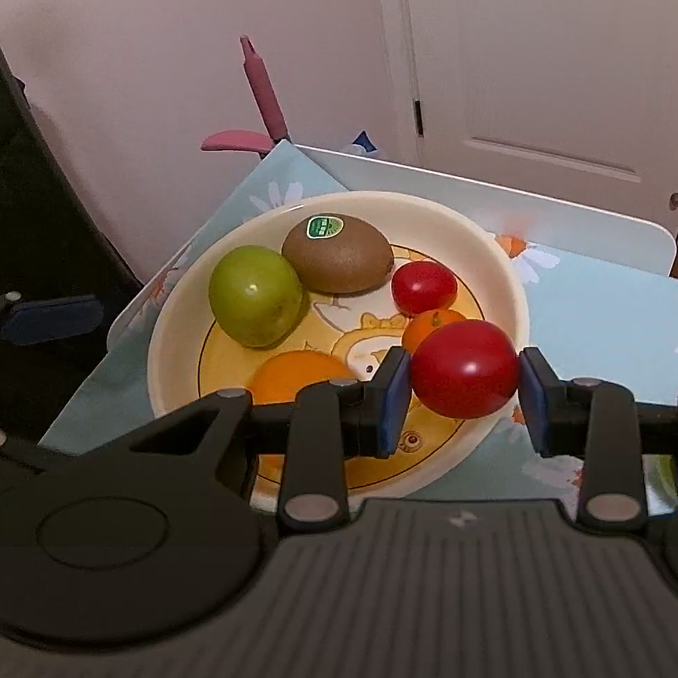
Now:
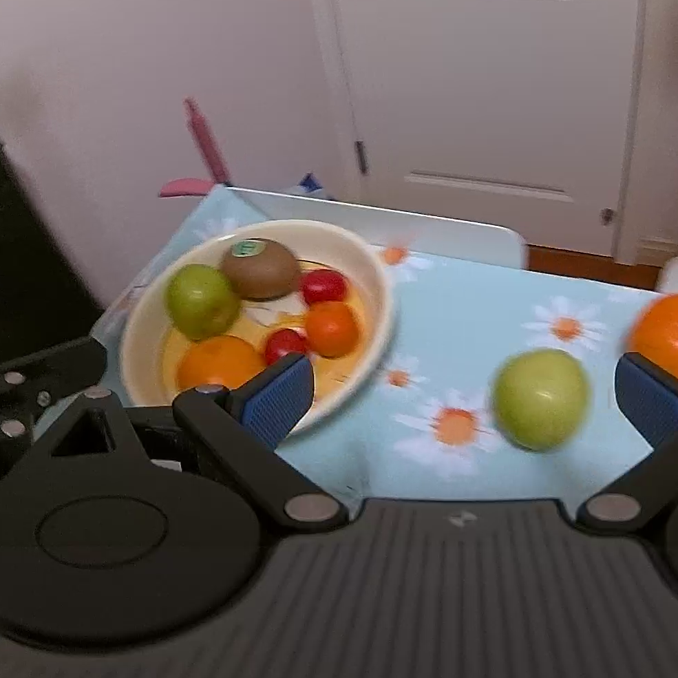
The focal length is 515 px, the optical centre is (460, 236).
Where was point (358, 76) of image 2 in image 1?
[422, 31]
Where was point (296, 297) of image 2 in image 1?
[386, 294]
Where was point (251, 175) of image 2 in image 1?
[303, 130]
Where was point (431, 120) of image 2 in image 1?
[498, 84]
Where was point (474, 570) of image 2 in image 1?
on the gripper
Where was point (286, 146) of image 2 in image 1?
[341, 101]
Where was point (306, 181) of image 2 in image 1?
[360, 140]
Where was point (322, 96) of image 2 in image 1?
[381, 50]
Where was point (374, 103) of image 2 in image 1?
[436, 61]
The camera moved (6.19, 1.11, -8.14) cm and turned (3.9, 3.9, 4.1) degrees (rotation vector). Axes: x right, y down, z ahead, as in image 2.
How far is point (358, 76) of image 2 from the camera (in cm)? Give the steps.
In image 1: (422, 31)
Lens distortion: too large to triangulate
Depth ≈ 133.0 cm
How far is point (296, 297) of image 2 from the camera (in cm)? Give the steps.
In image 1: (386, 294)
Lens distortion: too large to triangulate
Depth ≈ 37.1 cm
